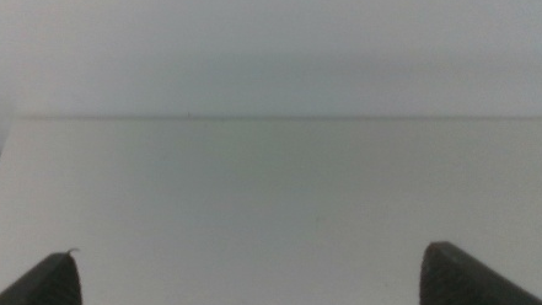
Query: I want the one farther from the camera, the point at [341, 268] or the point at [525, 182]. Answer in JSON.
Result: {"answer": "point at [525, 182]"}
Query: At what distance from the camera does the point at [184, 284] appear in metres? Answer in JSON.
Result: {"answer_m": 0.448}
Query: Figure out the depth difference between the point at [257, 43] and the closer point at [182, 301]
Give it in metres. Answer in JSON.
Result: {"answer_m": 0.074}
